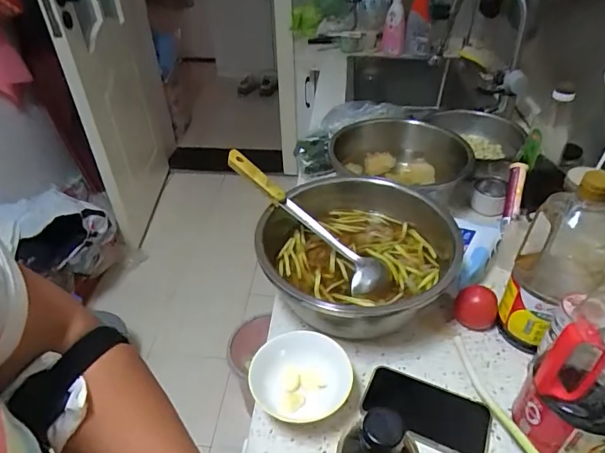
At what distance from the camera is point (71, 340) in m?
0.341

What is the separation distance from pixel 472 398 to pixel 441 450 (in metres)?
0.082

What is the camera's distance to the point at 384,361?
1.964ft

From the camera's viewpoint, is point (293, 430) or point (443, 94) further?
point (443, 94)

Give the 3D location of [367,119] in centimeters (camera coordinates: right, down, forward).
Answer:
(14.2, -23.3, 94.9)

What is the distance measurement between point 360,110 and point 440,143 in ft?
0.751

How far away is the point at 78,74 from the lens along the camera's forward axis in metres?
1.559

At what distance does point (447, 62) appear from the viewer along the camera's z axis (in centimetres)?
145.0

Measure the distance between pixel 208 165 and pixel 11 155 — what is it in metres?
0.960

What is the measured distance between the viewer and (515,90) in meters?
1.122

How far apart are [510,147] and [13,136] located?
1.645 metres

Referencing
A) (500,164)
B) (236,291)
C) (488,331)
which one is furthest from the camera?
(236,291)

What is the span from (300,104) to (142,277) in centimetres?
118.3

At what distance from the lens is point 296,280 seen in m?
0.648

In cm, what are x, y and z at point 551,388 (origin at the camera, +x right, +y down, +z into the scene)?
(26.0, 16.9, 45.2)

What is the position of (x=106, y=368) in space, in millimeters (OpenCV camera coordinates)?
(-150, 110, 340)

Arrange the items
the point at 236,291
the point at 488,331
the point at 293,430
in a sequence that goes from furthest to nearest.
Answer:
1. the point at 236,291
2. the point at 488,331
3. the point at 293,430

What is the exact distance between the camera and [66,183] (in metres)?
1.782

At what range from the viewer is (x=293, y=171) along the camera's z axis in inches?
92.24

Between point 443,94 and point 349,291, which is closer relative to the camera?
point 349,291

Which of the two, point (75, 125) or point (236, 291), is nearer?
point (75, 125)

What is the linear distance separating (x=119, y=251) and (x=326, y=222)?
1401mm

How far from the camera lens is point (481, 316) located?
633mm
